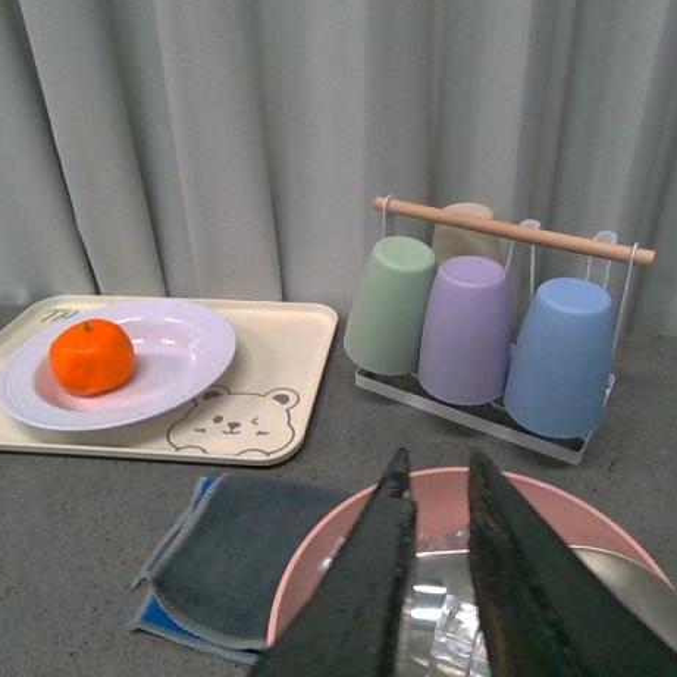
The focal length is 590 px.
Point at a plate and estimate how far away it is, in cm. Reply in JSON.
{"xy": [178, 356], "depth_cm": 64.4}
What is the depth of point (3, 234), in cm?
70.4
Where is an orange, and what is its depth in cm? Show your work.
Pixel: (91, 356)
Endpoints: (78, 323), (106, 392)
Span in the image = sqrt((106 - 78)**2 + (392 - 323)**2) = 74 px
Actual span ~ 7.4 cm
Depth = focal length * actual span / span in the image = 590 * 7.4 / 74 = 59.0 cm
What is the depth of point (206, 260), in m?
0.702
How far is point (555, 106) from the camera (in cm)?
60.4
